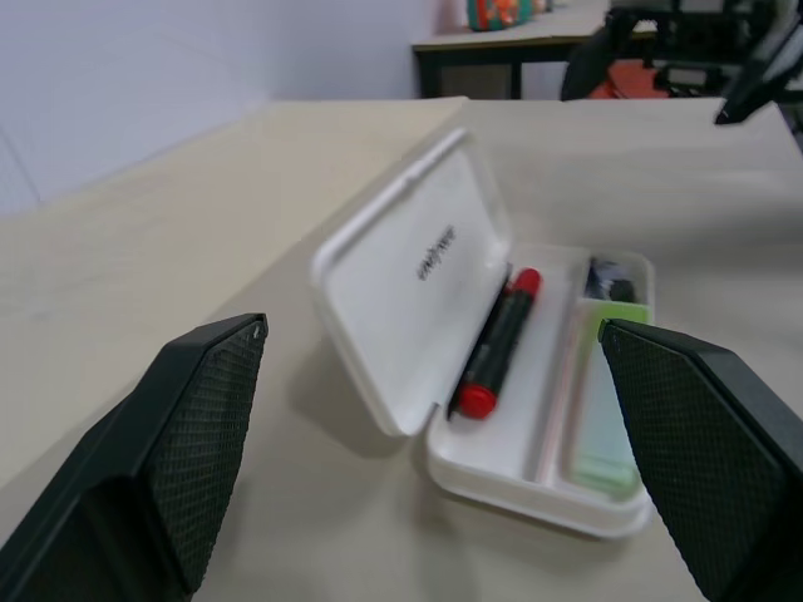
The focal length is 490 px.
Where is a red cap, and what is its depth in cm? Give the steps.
Pixel: (478, 401)
Opposite edges: (459, 397), (494, 406)
Span in pixels = sqrt((494 - 459)**2 + (406 - 397)**2) = 36 px
Real span ~ 1.6 cm
Depth = focal length * real span / span in pixels = 490 * 1.6 / 36 = 21.8 cm
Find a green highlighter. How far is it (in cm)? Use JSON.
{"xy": [600, 457], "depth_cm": 19.0}
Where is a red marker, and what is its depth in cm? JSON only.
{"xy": [486, 370], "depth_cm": 22.4}
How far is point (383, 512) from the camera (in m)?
0.19
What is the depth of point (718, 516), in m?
0.07
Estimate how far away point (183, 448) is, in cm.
6.5
